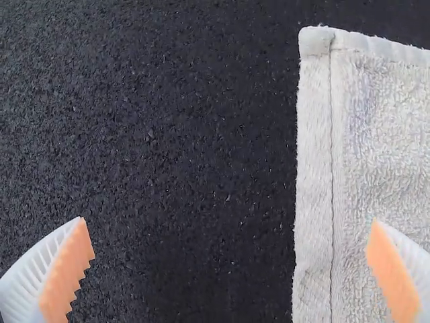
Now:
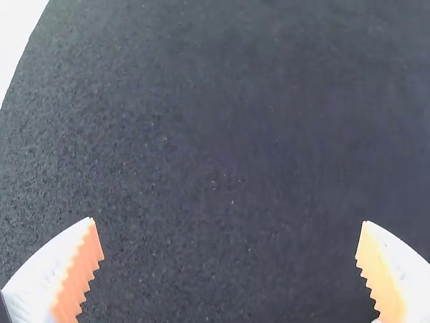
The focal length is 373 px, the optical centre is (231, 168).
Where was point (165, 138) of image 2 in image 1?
[150, 132]
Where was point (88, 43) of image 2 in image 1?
out of view
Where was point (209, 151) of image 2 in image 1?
[249, 163]
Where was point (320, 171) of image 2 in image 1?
out of view
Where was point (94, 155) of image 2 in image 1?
[22, 175]
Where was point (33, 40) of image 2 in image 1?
out of view
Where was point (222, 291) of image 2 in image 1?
out of view
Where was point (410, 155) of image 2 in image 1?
out of view
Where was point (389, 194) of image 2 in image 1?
out of view
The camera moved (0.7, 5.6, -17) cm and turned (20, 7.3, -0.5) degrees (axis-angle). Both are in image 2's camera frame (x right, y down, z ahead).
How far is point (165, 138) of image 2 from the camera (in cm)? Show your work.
Same point in image 1: (150, 132)
Lens distortion: small
Without the rotation = (150, 132) rotated by (-20, -7.3, 0.5) degrees = (95, 265)
Shift in y = 265 - 138 = 127 px
Pixels from centre = 265 - 168 = 97 px
Depth = (focal length × move down - pixels from centre × move ahead) / shift = (373 × 5.6 - 97 × (-17)) / 127 = (2088.8 - (-1649)) / 127 = 3737.8 / 127 = 29.4 cm
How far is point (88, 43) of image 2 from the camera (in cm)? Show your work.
Same point in image 1: out of view, so can't triangulate
Estimated depth ≈ 35.1 cm
